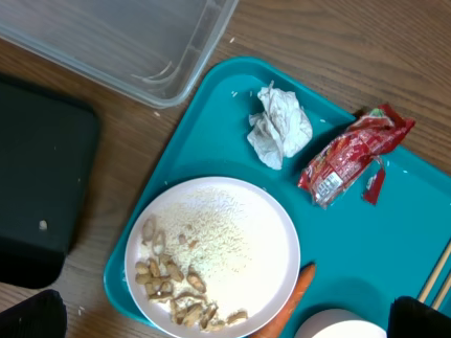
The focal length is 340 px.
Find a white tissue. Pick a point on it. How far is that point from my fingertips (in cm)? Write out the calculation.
Where the fingertips would meet: at (224, 309), depth ≈ 9.5 cm
White tissue: at (282, 134), depth ≈ 32.7 cm
Forward = object depth - fingertip depth = 32.7 - 9.5 = 23.2 cm
Right of the fingertips ≈ 5.3 cm
Down from the fingertips ≈ -8.6 cm
Total distance = sqrt(forward^2 + right^2 + down^2) = sqrt(23.2^2 + 5.3^2 + (-8.6)^2) = 25.3 cm
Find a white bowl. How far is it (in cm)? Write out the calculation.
Position in the image: (267, 216)
Edge pixels: (125, 260), (299, 260)
Span in pixels = 299 - 125 = 174 px
Physical span ≈ 18.6 cm
Distance = focal length * physical span / span in pixels = 340 * 18.6 / 174 = 36.3 cm
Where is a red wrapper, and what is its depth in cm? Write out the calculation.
Position in the image: (375, 135)
Edge pixels: (328, 205), (389, 107)
Span in pixels = sqrt((389 - 328)^2 + (205 - 107)^2) = 115 px
Physical span ≈ 11.9 cm
Distance = focal length * physical span / span in pixels = 340 * 11.9 / 115 = 35.2 cm
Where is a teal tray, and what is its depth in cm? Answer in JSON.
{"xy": [371, 245], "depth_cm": 40.1}
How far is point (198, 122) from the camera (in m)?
0.352
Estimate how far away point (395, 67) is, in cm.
37.3
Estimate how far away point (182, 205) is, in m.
0.357
